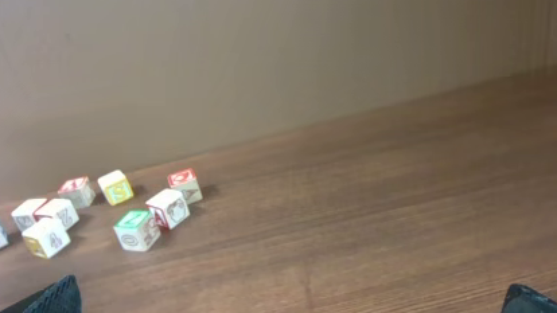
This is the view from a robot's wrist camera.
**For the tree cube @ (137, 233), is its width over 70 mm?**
No.

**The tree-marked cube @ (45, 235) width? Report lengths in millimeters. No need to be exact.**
41

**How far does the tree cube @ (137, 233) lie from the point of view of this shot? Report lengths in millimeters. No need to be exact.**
430

